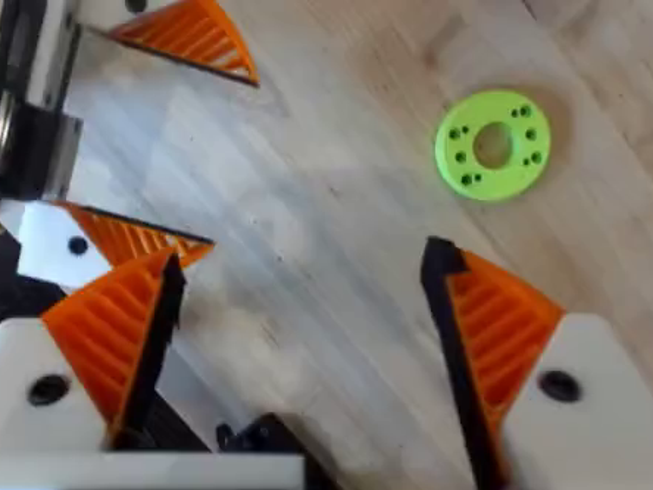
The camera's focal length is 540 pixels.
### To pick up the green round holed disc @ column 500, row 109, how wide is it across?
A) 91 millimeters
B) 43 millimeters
A)

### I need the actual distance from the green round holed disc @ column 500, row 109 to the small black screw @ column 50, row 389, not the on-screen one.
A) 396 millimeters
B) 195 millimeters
A)

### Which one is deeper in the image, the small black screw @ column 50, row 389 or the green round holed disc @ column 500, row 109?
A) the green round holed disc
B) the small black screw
A)

